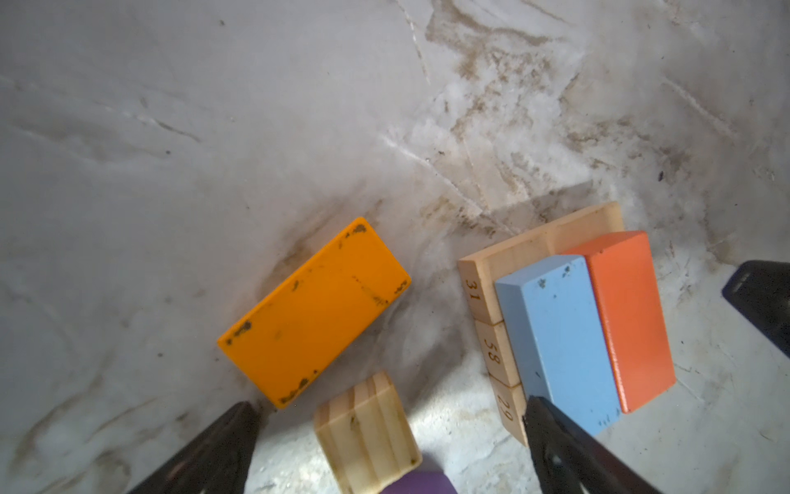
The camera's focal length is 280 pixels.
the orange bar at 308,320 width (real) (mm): 28
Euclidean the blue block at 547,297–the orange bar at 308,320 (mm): 81
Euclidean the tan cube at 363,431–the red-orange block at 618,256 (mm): 109
